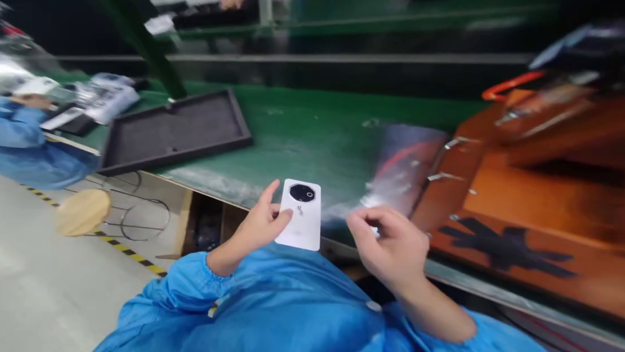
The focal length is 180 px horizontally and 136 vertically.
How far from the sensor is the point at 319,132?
0.485 m

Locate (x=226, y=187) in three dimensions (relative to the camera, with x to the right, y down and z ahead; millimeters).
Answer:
(-187, 35, 376)

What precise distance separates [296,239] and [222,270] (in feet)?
0.445

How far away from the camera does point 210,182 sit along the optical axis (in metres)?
0.376

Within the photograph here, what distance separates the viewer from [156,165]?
1.175 feet

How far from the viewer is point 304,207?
13.96 inches

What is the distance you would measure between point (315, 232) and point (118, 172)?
0.514 meters

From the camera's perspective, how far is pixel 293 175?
415mm

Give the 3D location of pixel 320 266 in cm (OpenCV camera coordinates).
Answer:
(1.5, 26.0, 42.1)

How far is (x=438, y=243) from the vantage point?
33.3 cm

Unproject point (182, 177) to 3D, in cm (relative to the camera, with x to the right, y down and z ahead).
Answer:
(-31.0, 0.4, 37.4)

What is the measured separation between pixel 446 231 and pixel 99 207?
1123mm

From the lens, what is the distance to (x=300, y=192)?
374mm

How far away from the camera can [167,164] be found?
1.230ft

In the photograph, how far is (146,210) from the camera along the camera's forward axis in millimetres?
947
